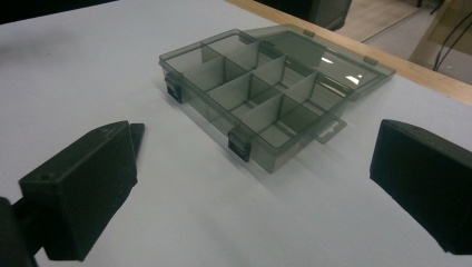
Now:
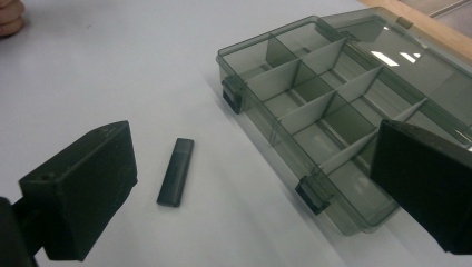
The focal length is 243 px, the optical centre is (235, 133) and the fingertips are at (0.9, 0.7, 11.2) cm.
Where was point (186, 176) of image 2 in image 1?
[139, 150]
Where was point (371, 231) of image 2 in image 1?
[283, 161]
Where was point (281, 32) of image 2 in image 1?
[211, 42]
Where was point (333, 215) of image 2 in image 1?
[256, 157]
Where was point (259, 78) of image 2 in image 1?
[193, 70]
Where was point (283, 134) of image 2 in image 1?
[212, 103]
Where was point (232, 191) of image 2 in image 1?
[178, 157]
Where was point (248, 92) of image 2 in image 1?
[185, 81]
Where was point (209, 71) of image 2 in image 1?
[157, 77]
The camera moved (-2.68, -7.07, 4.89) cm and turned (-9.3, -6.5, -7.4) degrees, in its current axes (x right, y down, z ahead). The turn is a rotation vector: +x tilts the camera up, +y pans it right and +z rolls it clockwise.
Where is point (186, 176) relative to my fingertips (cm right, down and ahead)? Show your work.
Match in image 1: (139, 150)
Lens distortion: small
Without the rotation = (139, 150) rotated by (9.3, 6.5, 7.4) degrees = (170, 100)
Shift in y = 100 - 176 = -76 px
Pixels from centre = 100 - 133 = -33 px
Depth = (focal length * move down - pixels from centre * move ahead) / shift = (243 * (-7.07) - (-33) * 4.89) / (-76) = (-1718.01 - (-161.37)) / (-76) = -1556.64 / (-76) = 20.5 cm
Right of the camera = (x - centre x) * depth / focal length = (186 - 235) * 20.5 / 243 = -4.1 cm
Down from the camera = (y - centre y) * depth / focal length = (176 - 133) * 20.5 / 243 = 3.6 cm
From the fingertips = (right, down, depth) - fingertips = (-4.1, 3.6, 20.5) - (0.9, 0.7, 11.2) = (-5.0, 2.9, 9.3) cm
Would closing now pinch that exact spot? no
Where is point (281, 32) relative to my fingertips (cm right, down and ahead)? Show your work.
Match in image 1: (211, 42)
Lens distortion: small
Without the rotation = (211, 42) rotated by (9.3, 6.5, 7.4) degrees = (253, -7)
Shift in y = -7 - 32 = -39 px
Pixels from centre = -7 - 133 = -140 px
Depth = (focal length * move down - pixels from centre * move ahead) / shift = (243 * (-7.07) - (-140) * 4.89) / (-39) = (-1718.01 - (-684.6)) / (-39) = -1033.41 / (-39) = 26.5 cm
Right of the camera = (x - centre x) * depth / focal length = (281 - 235) * 26.5 / 243 = 5.0 cm
Down from the camera = (y - centre y) * depth / focal length = (32 - 133) * 26.5 / 243 = -11.0 cm
From the fingertips = (right, down, depth) - fingertips = (5.0, -11.0, 26.5) - (0.9, 0.7, 11.2) = (4.1, -11.7, 15.3) cm
Would closing now pinch that exact spot? no
